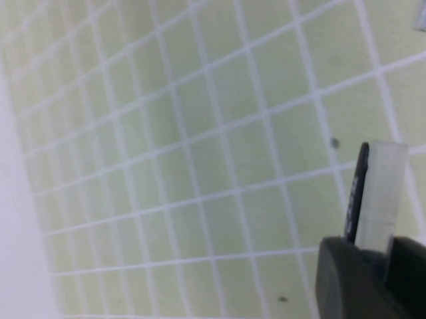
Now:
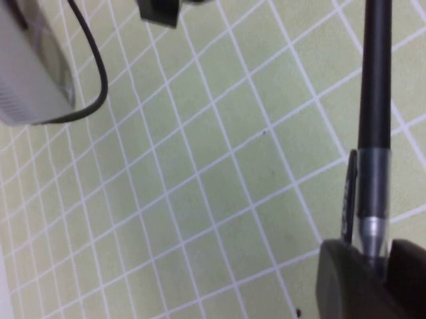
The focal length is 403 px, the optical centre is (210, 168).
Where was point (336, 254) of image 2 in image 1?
on the gripper
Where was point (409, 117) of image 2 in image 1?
out of view
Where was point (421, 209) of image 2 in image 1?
out of view
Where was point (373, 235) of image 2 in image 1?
moved
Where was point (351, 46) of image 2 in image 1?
out of view
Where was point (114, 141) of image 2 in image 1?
out of view
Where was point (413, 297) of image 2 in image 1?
on the gripper
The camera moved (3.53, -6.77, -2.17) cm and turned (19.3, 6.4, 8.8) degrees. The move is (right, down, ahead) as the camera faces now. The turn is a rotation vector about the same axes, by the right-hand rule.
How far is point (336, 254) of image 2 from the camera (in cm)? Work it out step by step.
Match in image 1: it moves with the camera, so can't triangulate
Depth by eye ≈ 9.9 cm
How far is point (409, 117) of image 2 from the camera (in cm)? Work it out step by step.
Match in image 1: out of view, so can't triangulate
Depth by eye ≈ 25.1 cm
